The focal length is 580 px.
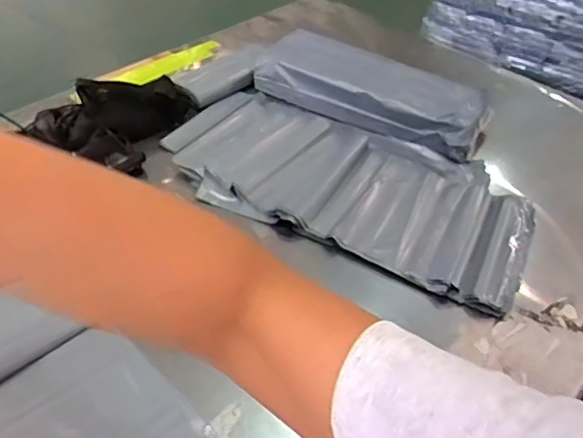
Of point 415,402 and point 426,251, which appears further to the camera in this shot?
point 426,251

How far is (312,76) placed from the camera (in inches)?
63.36

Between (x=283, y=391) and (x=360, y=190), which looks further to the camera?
(x=360, y=190)

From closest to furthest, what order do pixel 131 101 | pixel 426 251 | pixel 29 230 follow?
pixel 29 230, pixel 426 251, pixel 131 101

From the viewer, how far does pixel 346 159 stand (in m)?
1.41

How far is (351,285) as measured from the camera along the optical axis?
1.21 m

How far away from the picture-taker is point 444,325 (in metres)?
1.12

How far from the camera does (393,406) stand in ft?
0.82

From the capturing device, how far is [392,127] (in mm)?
1544

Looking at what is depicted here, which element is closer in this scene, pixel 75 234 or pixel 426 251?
pixel 75 234

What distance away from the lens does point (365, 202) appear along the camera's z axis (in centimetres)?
127.1

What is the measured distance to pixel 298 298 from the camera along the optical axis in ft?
0.96

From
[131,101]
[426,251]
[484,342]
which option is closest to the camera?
[484,342]

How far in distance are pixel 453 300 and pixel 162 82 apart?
0.94 meters

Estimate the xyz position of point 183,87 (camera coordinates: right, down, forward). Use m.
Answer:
(-0.294, -0.358, 1.567)

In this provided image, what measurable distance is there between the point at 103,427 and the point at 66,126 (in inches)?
30.60

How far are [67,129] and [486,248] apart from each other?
0.99 m

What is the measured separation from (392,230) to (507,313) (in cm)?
28.1

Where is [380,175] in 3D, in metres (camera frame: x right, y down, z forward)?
(0.209, -0.103, 1.348)

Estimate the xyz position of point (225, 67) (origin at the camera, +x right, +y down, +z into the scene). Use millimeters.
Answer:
(-188, -430, 1634)

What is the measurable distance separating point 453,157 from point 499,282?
16.95 inches

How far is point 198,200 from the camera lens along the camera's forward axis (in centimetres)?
129.5

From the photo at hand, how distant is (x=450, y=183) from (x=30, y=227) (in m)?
1.31
